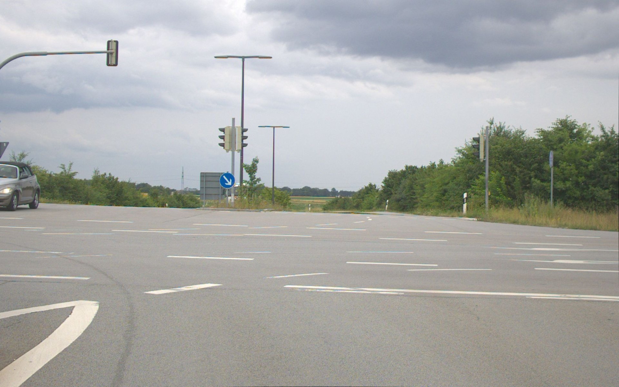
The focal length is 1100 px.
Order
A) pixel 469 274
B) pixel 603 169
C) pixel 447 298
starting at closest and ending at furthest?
pixel 447 298, pixel 469 274, pixel 603 169

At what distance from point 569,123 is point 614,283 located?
117 feet

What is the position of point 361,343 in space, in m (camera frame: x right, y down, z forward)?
(0.49, 1.39, 10.06)

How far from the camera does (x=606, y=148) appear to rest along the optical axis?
159ft

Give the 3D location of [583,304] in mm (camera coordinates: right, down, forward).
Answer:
(3313, 1370, 13255)

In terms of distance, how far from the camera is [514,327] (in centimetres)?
1116

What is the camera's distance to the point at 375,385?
7.99 metres

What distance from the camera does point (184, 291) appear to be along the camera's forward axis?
13414 millimetres

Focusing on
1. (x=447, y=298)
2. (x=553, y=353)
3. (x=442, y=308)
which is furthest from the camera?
(x=447, y=298)

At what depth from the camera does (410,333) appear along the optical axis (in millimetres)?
10660

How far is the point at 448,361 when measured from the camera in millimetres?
9157

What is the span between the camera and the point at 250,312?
11.8 metres

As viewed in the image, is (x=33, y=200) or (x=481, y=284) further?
(x=33, y=200)

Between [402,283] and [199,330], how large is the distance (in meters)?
5.31

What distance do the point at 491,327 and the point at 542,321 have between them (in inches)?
32.8

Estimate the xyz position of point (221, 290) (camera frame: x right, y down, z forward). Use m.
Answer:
(-1.05, 1.23, 13.57)

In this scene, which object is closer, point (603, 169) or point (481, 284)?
point (481, 284)

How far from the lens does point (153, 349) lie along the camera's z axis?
9203 millimetres

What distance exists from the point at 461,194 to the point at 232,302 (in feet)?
147

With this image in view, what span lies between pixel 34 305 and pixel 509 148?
3979cm

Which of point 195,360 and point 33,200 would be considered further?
point 33,200

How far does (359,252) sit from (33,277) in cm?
732

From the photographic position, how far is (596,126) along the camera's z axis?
158 feet
